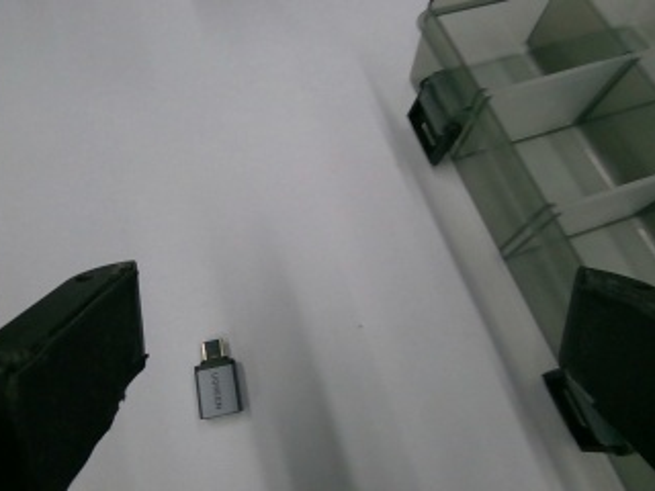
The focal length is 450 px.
Euclidean distance the surface at (258, 365) to the surface at (387, 43)	17 centimetres.
Euclidean the surface at (596, 41)–the surface at (318, 436)	19 centimetres.
the surface at (512, 322) depth (from camera)	17 centimetres.
range offset the surface at (387, 43) behind the surface at (596, 41)	4 centimetres.
further back: the surface at (338, 80) or the surface at (258, 365)	The surface at (338, 80).
Distance (the surface at (512, 322), the surface at (387, 242))	6 centimetres.
farther from viewpoint the surface at (318, 436) vs the surface at (387, 242)	The surface at (387, 242).
